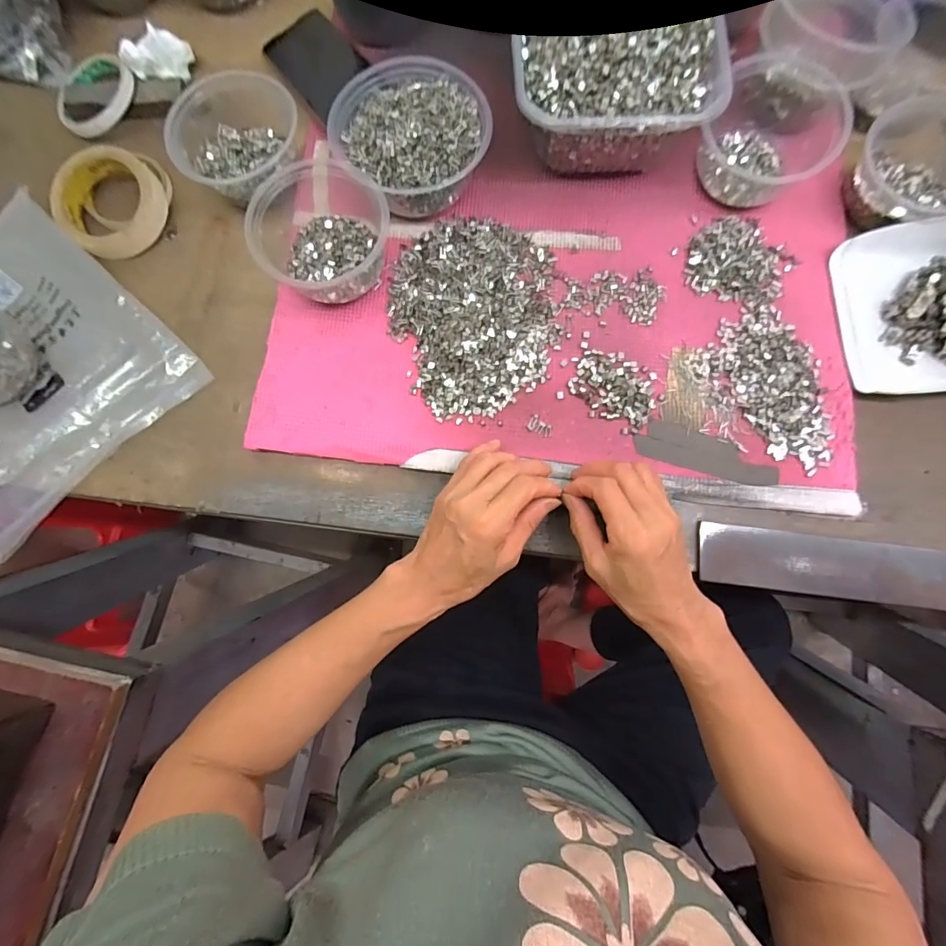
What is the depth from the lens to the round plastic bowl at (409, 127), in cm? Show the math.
Edges: (355, 75), (464, 189)
True span parallel to the image plane ≈ 14.3 cm
Span in pixels = √((464 − 355)² + (189 − 75)²) = 158 px
Focal length ≈ 450 px
Distance from the camera = focal length × true span / span in pixels = 450 × 14.3 / 158 = 40.7 cm
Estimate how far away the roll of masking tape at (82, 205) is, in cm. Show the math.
Edges: (49, 202), (171, 202)
True span parallel to the image plane ≈ 11.8 cm
Span in pixels = 171 − 49 = 122 px
Distance from the camera = focal length × true span / span in pixels = 450 × 11.8 / 122 = 43.5 cm
